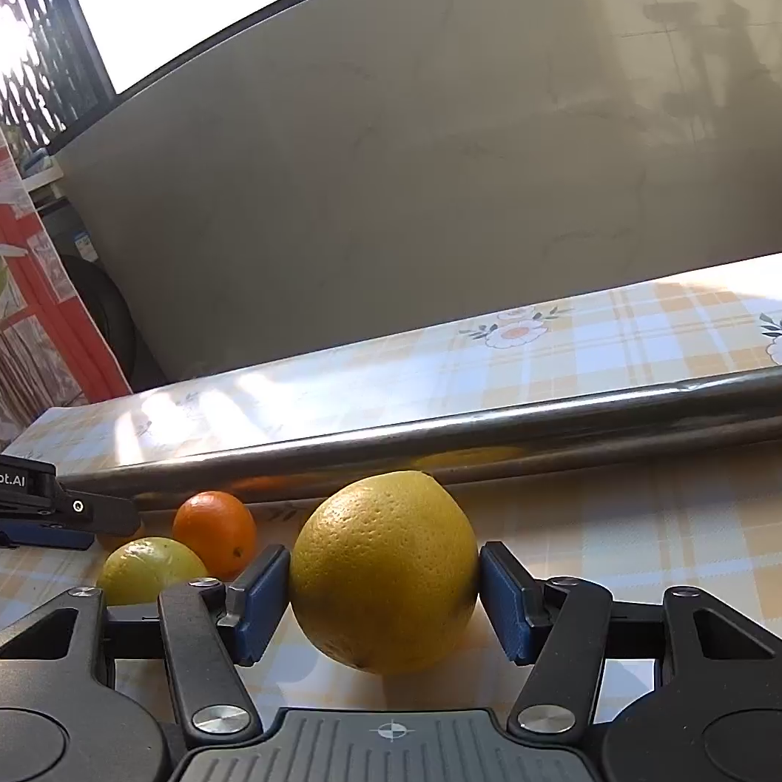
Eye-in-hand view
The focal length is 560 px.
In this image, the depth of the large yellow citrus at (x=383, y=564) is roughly 11.8 centimetres.
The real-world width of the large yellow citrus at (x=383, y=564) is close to 4.4 centimetres.
